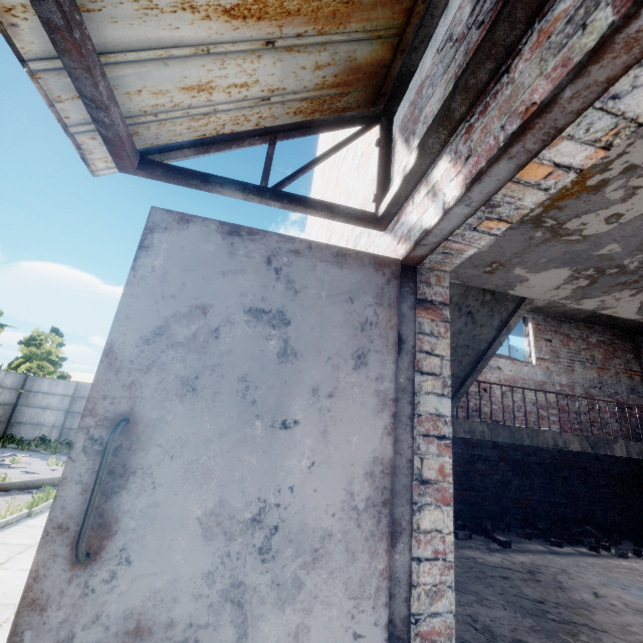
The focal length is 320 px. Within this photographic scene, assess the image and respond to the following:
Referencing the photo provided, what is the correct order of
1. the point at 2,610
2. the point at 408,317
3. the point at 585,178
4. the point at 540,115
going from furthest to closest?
1. the point at 2,610
2. the point at 585,178
3. the point at 408,317
4. the point at 540,115

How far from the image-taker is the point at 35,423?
19.3 m

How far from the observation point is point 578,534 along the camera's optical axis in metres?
5.65

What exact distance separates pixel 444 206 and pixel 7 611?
21.4ft

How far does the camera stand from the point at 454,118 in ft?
4.01

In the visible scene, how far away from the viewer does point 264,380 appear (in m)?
1.29

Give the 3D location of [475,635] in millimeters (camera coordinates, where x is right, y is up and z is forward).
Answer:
(1159, -2359, 2416)

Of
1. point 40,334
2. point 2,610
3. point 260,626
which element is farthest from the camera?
point 40,334

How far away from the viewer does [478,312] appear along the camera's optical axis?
14.2 feet

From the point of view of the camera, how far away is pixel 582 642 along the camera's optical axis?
8.15ft

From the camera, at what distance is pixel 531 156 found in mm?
965

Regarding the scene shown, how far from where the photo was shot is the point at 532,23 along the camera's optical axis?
0.93m

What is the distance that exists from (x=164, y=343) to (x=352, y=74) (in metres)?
1.80

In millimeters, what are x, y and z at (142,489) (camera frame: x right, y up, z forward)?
(-613, -576, 1100)

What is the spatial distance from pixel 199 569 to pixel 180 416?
50 centimetres

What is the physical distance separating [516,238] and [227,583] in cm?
331

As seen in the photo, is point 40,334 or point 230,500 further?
point 40,334

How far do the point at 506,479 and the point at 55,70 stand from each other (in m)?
9.49

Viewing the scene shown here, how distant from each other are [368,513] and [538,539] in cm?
614

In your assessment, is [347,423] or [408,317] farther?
[408,317]

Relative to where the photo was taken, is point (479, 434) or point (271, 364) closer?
point (271, 364)

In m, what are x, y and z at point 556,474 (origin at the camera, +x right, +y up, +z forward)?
(5.71, -3.73, 7.82)

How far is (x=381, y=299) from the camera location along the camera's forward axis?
151cm
